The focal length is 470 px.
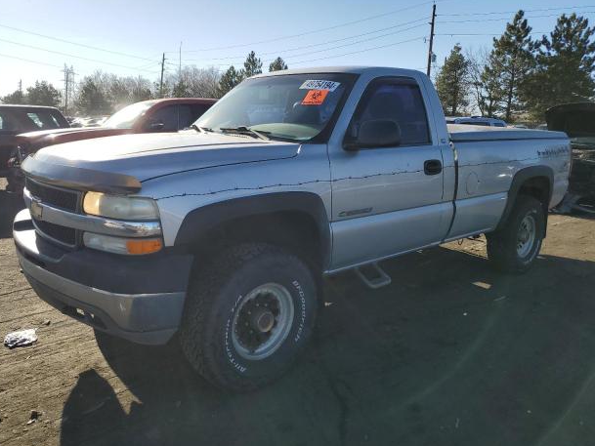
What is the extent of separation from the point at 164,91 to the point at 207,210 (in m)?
76.2

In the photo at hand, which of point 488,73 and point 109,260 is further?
point 488,73

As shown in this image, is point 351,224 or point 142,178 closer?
point 142,178

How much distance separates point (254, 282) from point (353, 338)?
1255mm

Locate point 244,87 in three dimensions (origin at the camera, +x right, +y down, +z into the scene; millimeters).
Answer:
(-473, -1216, 4234)

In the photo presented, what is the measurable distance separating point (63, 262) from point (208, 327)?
2.79ft

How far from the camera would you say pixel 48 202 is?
110 inches

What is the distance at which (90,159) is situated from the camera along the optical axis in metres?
2.56

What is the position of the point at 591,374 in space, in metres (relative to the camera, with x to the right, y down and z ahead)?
(2.00, 1.03, 3.21)

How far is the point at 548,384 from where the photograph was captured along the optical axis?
3.07 meters

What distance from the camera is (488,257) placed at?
5393 mm

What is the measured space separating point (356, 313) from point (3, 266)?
12.5 ft

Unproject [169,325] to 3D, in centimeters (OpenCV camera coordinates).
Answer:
(-66, 53, 246)

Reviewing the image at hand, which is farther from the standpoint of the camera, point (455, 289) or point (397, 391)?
point (455, 289)

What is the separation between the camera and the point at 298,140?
10.5ft

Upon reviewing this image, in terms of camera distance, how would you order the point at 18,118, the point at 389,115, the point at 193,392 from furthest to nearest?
1. the point at 18,118
2. the point at 389,115
3. the point at 193,392

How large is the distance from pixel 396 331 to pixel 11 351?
2.84 metres

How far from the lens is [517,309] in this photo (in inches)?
169

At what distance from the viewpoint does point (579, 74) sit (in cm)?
4143

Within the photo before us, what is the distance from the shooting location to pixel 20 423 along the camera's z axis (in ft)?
8.38

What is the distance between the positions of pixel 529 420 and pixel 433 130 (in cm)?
231

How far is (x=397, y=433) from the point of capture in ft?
8.38

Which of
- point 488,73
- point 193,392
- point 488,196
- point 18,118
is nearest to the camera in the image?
point 193,392
